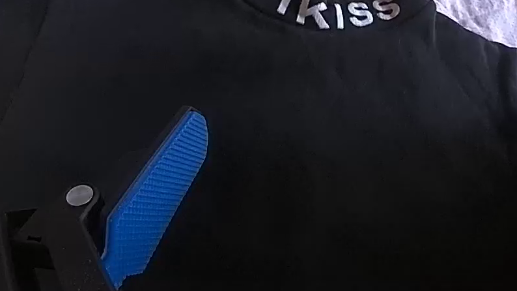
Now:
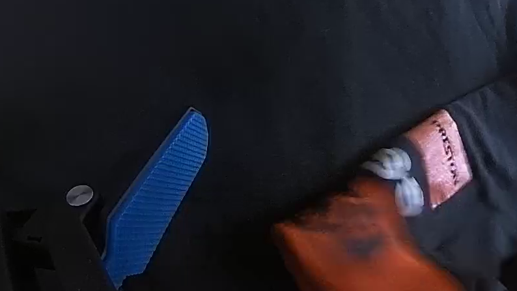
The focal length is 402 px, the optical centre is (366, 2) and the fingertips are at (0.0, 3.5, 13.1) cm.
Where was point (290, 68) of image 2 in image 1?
[255, 161]
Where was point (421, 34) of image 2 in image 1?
[392, 112]
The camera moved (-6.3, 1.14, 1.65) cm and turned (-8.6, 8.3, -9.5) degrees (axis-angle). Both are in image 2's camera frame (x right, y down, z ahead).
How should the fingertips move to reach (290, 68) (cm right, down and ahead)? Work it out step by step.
Same point in image 1: (255, 161)
Lens distortion: too large to triangulate
Estimated depth ≈ 16.7 cm
Right of the camera ≈ -3.3 cm
Down from the camera ≈ 2.8 cm
Offset = (right, down, depth) - fingertips = (-3.3, 2.8, 16.7) - (0.0, 3.5, 13.1) = (-3.3, -0.7, 3.6) cm
Between the fingers? no
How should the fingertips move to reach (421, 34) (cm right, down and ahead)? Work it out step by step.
Same point in image 1: (392, 112)
Lens distortion: small
Without the rotation = (392, 112) rotated by (8.6, -8.3, 9.5) degrees = (321, 48)
Parallax in x = 321 - 421 = -100 px
Pixels from centre = 321 - 366 = -45 px
Depth = (focal length × move right - pixels from centre × move ahead) / parallax = (402 × (-6.3) - (-45) × 1.65) / (-100) = (-2532.6 - (-74.25)) / (-100) = -2458.35 / (-100) = 24.6 cm
Right of the camera = (x - centre x) × depth / focal length = (421 - 366) × 24.6 / 402 = 3.4 cm
Down from the camera = (y - centre y) × depth / focal length = (34 - 2) × 24.6 / 402 = 2.0 cm
Offset = (right, down, depth) - fingertips = (3.4, 2.0, 24.6) - (0.0, 3.5, 13.1) = (3.4, -1.5, 11.5) cm
Between the fingers? no
